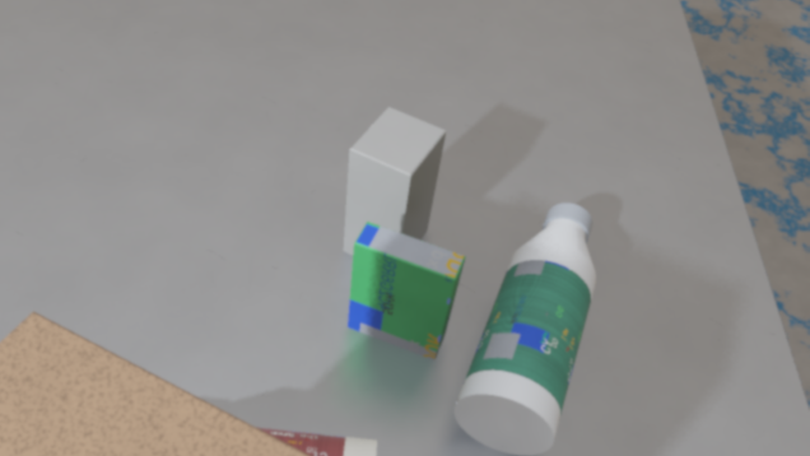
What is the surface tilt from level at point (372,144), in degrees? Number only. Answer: 0
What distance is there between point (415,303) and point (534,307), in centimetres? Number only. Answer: 6.4
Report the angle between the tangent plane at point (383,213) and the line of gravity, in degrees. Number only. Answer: 0
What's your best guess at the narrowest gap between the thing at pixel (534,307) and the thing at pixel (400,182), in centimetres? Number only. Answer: 6.2
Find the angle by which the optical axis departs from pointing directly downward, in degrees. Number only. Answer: 43
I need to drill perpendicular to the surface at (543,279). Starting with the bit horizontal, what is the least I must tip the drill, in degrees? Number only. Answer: 78
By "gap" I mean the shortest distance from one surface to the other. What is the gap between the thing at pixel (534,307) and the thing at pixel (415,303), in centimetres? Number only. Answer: 2.1
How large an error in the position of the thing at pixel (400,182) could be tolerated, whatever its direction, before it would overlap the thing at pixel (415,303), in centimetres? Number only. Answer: 3.2
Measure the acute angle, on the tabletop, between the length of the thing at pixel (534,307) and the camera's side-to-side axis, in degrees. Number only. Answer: 69
